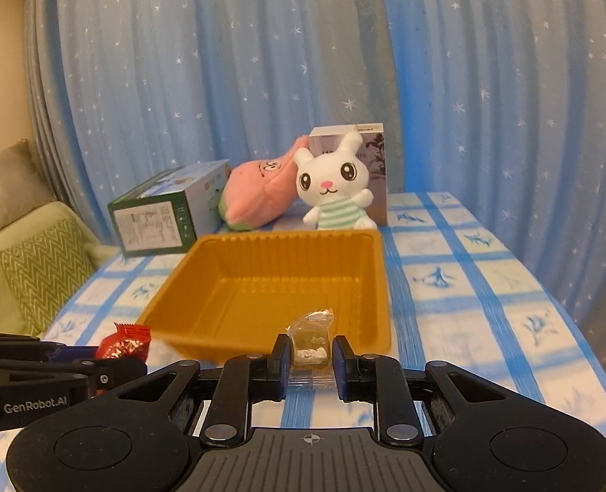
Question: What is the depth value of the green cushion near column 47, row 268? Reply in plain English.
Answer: The green cushion near column 47, row 268 is at a depth of 90.1 cm.

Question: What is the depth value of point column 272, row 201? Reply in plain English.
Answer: Point column 272, row 201 is at a depth of 60.0 cm.

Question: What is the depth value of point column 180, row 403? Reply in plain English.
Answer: Point column 180, row 403 is at a depth of 6.8 cm.

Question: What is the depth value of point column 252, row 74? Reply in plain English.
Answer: Point column 252, row 74 is at a depth of 73.1 cm.

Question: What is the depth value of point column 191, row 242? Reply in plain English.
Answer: Point column 191, row 242 is at a depth of 57.3 cm.

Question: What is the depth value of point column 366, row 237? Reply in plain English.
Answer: Point column 366, row 237 is at a depth of 41.0 cm.

